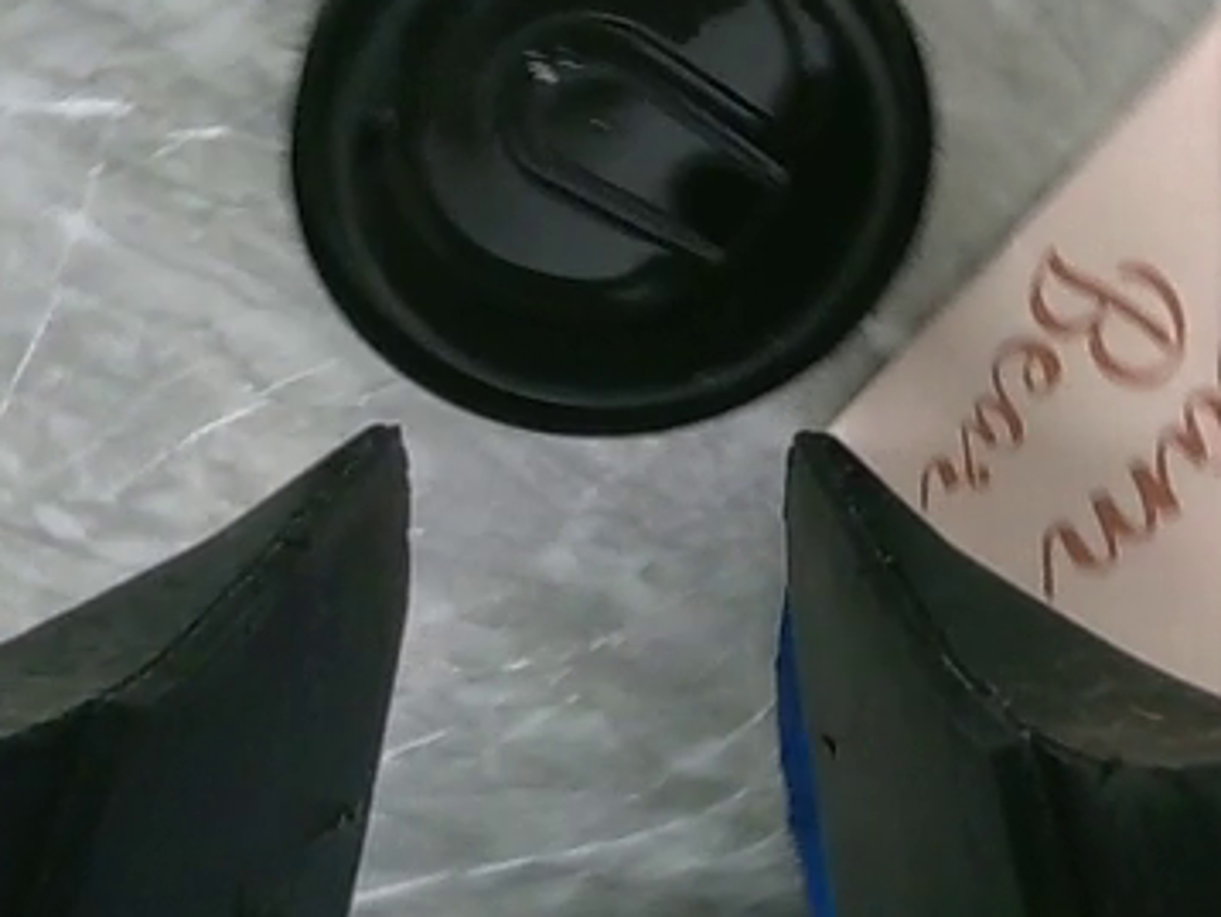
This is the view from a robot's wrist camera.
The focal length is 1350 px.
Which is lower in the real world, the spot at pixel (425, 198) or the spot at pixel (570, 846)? The spot at pixel (570, 846).
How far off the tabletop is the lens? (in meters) Approximately 0.201 m.
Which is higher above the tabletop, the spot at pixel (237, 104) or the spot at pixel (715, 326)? The spot at pixel (715, 326).
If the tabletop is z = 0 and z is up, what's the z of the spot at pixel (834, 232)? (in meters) Approximately 0.036 m.
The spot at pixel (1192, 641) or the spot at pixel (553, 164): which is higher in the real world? The spot at pixel (1192, 641).
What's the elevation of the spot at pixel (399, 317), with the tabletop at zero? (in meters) Approximately 0.030 m.
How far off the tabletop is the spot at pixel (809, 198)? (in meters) Approximately 0.031 m.
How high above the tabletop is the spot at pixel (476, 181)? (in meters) Approximately 0.018 m.
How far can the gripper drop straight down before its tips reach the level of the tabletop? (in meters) Approximately 0.084 m.
